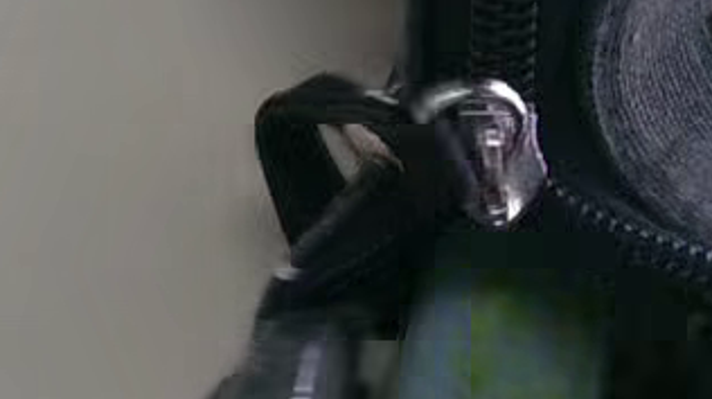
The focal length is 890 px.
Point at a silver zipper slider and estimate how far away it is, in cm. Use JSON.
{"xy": [487, 125], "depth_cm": 7.8}
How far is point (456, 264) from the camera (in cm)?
8.3
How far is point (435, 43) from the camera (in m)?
0.080
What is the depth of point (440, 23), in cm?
8.0
